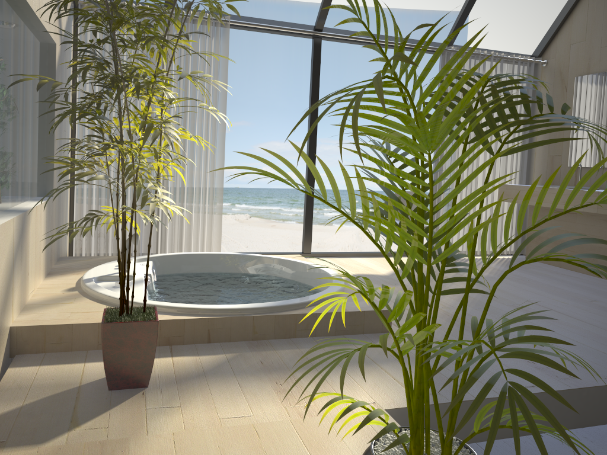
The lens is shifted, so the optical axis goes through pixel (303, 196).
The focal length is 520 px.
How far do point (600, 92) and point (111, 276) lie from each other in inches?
175

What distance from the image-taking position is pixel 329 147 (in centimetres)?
1545

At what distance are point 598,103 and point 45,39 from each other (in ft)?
15.0

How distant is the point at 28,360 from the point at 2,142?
36.4 inches

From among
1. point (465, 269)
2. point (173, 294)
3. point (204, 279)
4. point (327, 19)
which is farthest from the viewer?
point (327, 19)

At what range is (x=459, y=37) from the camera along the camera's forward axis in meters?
15.3

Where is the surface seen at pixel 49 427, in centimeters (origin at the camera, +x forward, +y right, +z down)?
(167, -81, 74)

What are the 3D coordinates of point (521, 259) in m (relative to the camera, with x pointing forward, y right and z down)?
(5.47, 2.27, 0.66)

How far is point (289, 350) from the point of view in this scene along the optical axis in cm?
247

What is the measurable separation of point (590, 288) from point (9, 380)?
4.04m

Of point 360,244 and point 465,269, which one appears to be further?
point 360,244

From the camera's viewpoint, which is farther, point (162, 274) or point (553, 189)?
point (553, 189)

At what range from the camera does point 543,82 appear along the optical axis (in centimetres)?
137

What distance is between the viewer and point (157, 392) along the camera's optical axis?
196 cm

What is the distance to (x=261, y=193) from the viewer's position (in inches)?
600

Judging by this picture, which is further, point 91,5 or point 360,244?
point 360,244

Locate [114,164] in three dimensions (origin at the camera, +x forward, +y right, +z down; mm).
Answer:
(4305, -1549, -255)

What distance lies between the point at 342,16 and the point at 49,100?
1306cm

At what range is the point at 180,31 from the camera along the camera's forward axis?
2.12 m

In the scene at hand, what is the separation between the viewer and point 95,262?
3.64 metres

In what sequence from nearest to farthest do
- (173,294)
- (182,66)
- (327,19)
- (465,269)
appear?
(465,269), (173,294), (182,66), (327,19)

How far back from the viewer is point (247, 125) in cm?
1502

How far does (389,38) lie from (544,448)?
469 cm
